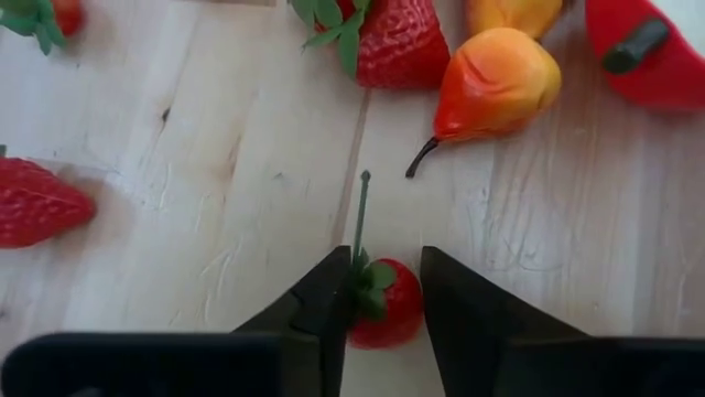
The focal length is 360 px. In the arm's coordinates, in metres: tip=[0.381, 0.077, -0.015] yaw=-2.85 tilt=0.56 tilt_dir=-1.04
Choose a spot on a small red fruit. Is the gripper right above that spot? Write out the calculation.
Small red fruit: pixel (384, 312)
Spot straight below the gripper: (388, 261)
Gap right in the picture ≈ 0.000 m
Gap up in the picture ≈ -0.015 m
Picture right, in the arm's axes = (cos(yaw), sin(yaw)) = (cos(-2.85), sin(-2.85)) = (-0.958, -0.287)
Picture up, in the arm's axes = (-sin(yaw), cos(yaw)) = (0.287, -0.958)
Move = gap right × picture right + gap up × picture up = 0.000 × (-0.958, -0.287) + (-0.015) × (0.287, -0.958) = (-0.004, 0.014) m
New position = tip + move = (0.381, 0.077) + (-0.004, 0.014) = (0.377, 0.091) m
Length of the move = √((-0.004)² + 0.014²) = 0.015 m
Lined up (within 0.02 m)? 0.015 < 0.02, so yes
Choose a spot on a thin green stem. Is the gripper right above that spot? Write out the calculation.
Thin green stem: pixel (360, 215)
Spot straight below the gripper: (388, 261)
Gap right in the picture ≈ -0.009 m
Gap up in the picture ≈ 0.014 m
Picture right, in the arm's axes = (cos(yaw), sin(yaw)) = (cos(-2.85), sin(-2.85)) = (-0.958, -0.287)
Picture up, in the arm's axes = (-sin(yaw), cos(yaw)) = (0.287, -0.958)
Move = gap right × picture right + gap up × picture up = -0.009 × (-0.958, -0.287) + 0.014 × (0.287, -0.958) = (0.013, -0.011) m
New position = tip + move = (0.381, 0.077) + (0.013, -0.011) = (0.394, 0.066) m
Length of the move = √(0.013² + (-0.011)²) = 0.017 m
Lined up (within 0.02 m)? 0.017 < 0.02, so yes
